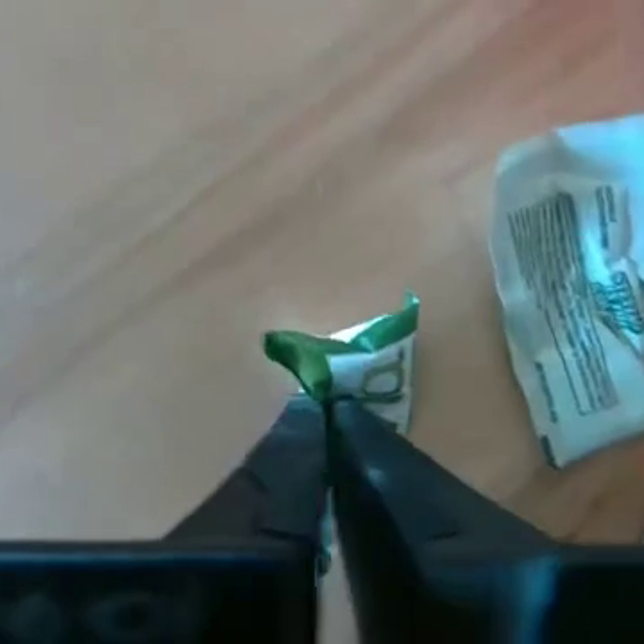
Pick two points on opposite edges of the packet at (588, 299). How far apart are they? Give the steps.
Physical span ~ 6.1 cm
Opposite edges: (570, 126), (604, 447)
Span in pixels = sqrt((604 - 570)**2 + (447 - 126)**2) = 323 px
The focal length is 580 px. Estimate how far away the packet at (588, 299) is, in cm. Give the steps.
Distance from the camera = focal length * physical span / span in pixels = 580 * 6.1 / 323 = 11.0 cm
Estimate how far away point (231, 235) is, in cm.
10.3
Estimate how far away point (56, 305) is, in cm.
10.3
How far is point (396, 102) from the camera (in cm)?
10.3
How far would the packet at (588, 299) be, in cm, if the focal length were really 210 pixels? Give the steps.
Distance from the camera = focal length * physical span / span in pixels = 210 * 6.1 / 323 = 4.0 cm
